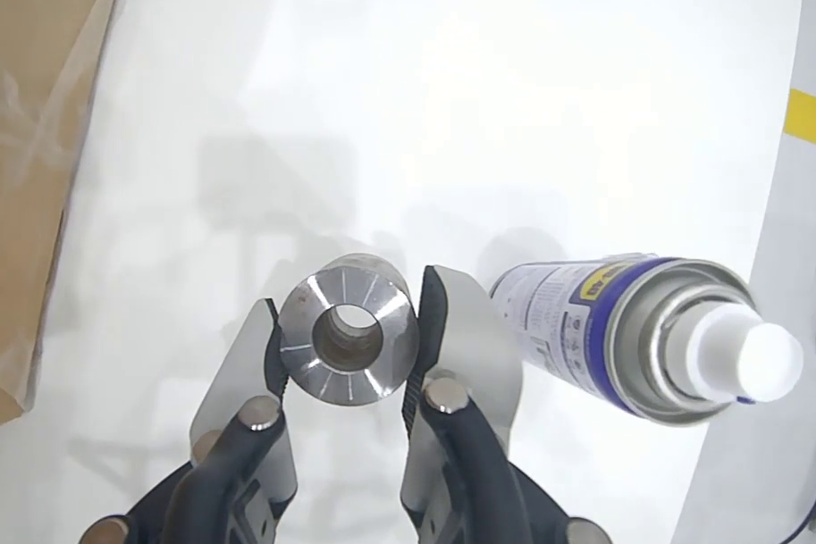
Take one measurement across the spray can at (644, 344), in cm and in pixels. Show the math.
Real span ≈ 4.3 cm
Edges: (637, 417), (653, 255)
Apparent span = √((653 − 637)² + (417 − 255)²) = 163 px
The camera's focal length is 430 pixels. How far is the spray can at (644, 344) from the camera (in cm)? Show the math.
Distance from the camera = focal length × real span / apparent span = 430 × 4.3 / 163 = 11.3 cm
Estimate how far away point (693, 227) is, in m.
0.197
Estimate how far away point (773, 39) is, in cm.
18.9
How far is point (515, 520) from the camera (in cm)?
6.6
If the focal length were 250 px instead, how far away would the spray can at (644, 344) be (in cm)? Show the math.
Distance from the camera = focal length × real span / apparent span = 250 × 4.3 / 163 = 6.6 cm
